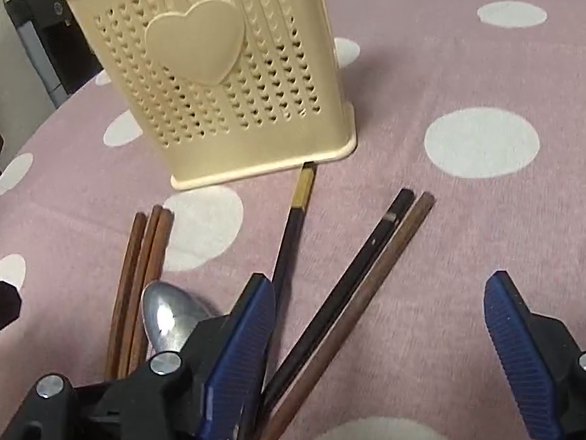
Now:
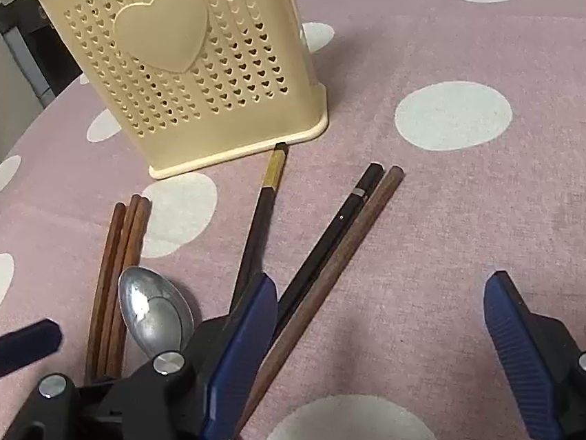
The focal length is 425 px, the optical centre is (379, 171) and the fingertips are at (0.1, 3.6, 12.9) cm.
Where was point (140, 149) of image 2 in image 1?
[162, 158]
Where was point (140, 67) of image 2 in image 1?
[170, 78]
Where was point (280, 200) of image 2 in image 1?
[309, 220]
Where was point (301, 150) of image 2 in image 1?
[330, 169]
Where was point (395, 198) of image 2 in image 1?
[426, 224]
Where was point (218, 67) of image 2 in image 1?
[251, 82]
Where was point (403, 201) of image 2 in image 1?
[434, 227]
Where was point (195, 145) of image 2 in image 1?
[221, 158]
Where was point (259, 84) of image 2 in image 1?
[292, 102]
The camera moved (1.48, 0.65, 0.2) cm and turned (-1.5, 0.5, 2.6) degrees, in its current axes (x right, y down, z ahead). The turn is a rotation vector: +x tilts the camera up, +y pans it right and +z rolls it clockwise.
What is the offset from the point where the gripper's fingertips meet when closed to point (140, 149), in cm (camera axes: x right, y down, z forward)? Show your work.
Same point in image 1: (162, 158)
Lens distortion: too large to triangulate
Depth ≈ 25.1 cm
Right of the camera ≈ -15.9 cm
Down from the camera ≈ -1.5 cm
From the fingertips = (right, down, depth) − fingertips = (-15.9, -1.5, 25.1) − (0.1, 3.6, 12.9) = (-16.0, -5.1, 12.2) cm
Would closing now pinch that exact spot? no
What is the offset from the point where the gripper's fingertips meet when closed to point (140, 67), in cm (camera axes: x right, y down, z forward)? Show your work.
Same point in image 1: (170, 78)
Lens distortion: too large to triangulate
Depth ≈ 20.9 cm
Right of the camera ≈ -13.6 cm
Down from the camera ≈ -5.9 cm
From the fingertips = (right, down, depth) − fingertips = (-13.6, -5.9, 20.9) − (0.1, 3.6, 12.9) = (-13.7, -9.5, 8.0) cm
Would closing now pinch that exact spot? no
